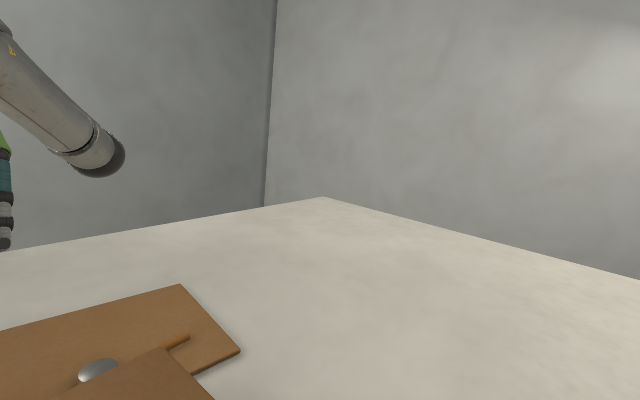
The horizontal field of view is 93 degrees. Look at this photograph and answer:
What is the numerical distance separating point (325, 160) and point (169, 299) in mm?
2164

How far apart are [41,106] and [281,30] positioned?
272.4cm

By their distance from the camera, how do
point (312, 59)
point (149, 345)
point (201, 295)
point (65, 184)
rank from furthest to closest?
1. point (312, 59)
2. point (65, 184)
3. point (201, 295)
4. point (149, 345)

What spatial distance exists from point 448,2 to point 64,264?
89.62 inches

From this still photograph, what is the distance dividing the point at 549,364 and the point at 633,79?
171.3 cm

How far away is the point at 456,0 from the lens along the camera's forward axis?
1.862 metres

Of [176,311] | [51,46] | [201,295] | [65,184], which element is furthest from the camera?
[65,184]

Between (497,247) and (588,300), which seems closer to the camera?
(588,300)

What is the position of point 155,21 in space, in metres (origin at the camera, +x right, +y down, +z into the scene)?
(-1.086, -1.179, 2.012)

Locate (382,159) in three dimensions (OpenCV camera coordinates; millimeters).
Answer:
(467, -303, 2277)

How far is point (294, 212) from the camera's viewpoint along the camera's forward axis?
115.4cm

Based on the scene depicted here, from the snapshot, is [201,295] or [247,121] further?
[247,121]

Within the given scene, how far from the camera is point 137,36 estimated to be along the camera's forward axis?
76.80 inches

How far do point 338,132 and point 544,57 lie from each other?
137.1cm

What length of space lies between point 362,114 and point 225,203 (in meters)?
1.441

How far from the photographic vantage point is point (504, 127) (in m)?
1.785

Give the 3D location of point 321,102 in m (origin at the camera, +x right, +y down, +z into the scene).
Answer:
(0.013, -0.817, 2.554)

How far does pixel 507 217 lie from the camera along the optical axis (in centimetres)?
182.8

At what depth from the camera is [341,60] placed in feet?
7.853

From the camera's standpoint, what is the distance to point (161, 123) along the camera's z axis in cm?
218.3

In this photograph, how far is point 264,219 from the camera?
1029 millimetres

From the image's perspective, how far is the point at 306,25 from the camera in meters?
2.558
